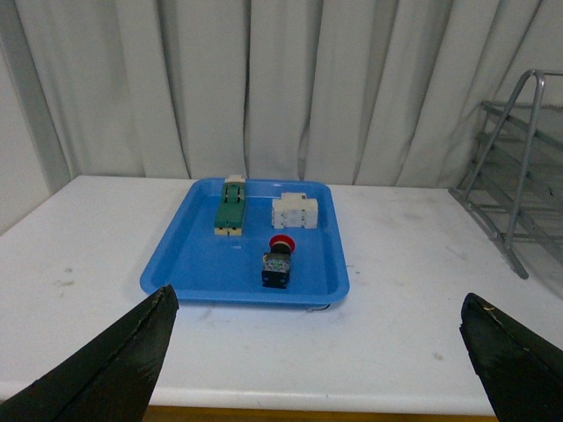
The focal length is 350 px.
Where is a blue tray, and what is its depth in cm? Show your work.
Position in the image: (208, 267)
Edges: (163, 237), (340, 246)
Size in the image = √((340 - 163)² + (246 - 237)²) = 177 px
Physical size ≈ 25.8 cm
Distance from the camera = focal length · physical size / size in the image = 350 · 25.8 / 177 = 51.0 cm
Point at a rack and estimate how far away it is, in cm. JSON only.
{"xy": [530, 144], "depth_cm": 48.4}
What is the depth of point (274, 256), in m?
0.477
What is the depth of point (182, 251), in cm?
53.2
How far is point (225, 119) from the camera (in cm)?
65.1
